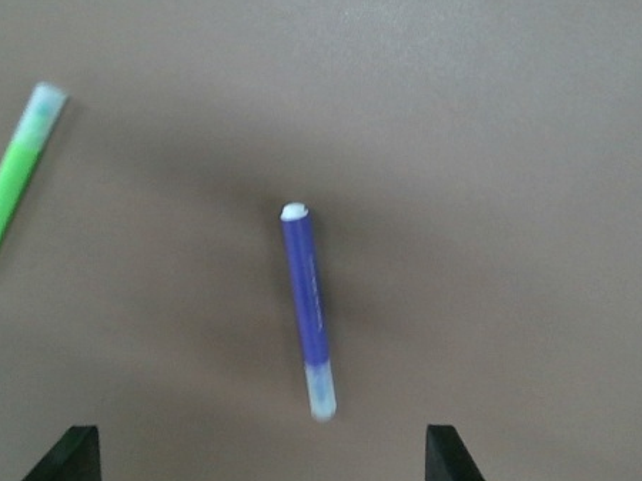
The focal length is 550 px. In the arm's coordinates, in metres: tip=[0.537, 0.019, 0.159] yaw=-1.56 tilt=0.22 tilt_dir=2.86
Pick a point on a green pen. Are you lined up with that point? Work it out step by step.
Green pen: at (47, 100)
Spot straight below the gripper: (297, 258)
Error right in the image ≈ -0.136 m
Error up in the image ≈ 0.088 m
Image right, in the arm's axes = (cos(yaw), sin(yaw)) = (cos(-1.56), sin(-1.56)) = (0.011, -1.000)
Image up, in the arm's axes = (-sin(yaw), cos(yaw)) = (1.000, 0.011)
Move = error right × image right + error up × image up = -0.136 × (0.011, -1.000) + 0.088 × (1.000, 0.011) = (0.087, 0.137) m
Target = tip + move = (0.537, 0.019) + (0.087, 0.137) = (0.624, 0.156) m
Length of the move = √(0.087² + 0.137²) = 0.162 m
Lined up (within 0.02 m)? 0.162 ≥ 0.02, so no
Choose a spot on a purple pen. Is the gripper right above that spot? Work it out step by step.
Purple pen: at (296, 216)
Spot straight below the gripper: (297, 258)
Error right in the image ≈ -0.001 m
Error up in the image ≈ 0.024 m
Image right, in the arm's axes = (cos(yaw), sin(yaw)) = (cos(-1.56), sin(-1.56)) = (0.011, -1.000)
Image up, in the arm's axes = (-sin(yaw), cos(yaw)) = (1.000, 0.011)
Move = error right × image right + error up × image up = -0.001 × (0.011, -1.000) + 0.024 × (1.000, 0.011) = (0.024, 0.001) m
Target = tip + move = (0.537, 0.019) + (0.024, 0.001) = (0.561, 0.020) m
Length of the move = √(0.024² + 0.001²) = 0.024 m
Lined up (within 0.02 m)? 0.024 ≥ 0.02, so no
